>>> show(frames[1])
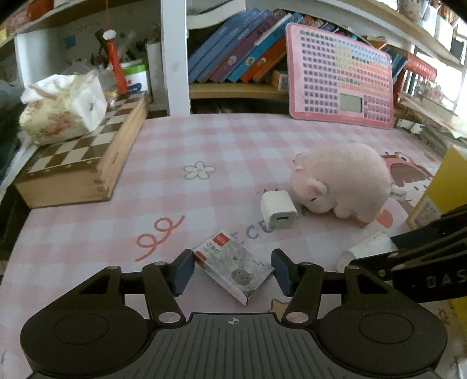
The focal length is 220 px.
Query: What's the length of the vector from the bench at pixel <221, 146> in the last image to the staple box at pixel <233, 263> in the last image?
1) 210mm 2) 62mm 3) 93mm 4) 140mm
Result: 1
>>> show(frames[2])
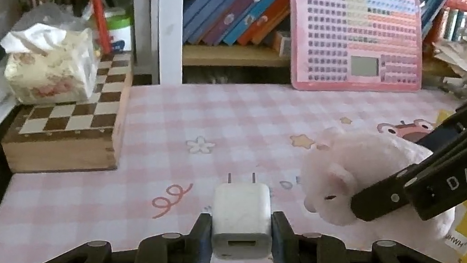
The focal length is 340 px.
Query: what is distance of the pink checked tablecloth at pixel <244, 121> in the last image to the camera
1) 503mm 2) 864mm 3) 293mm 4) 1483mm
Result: 1
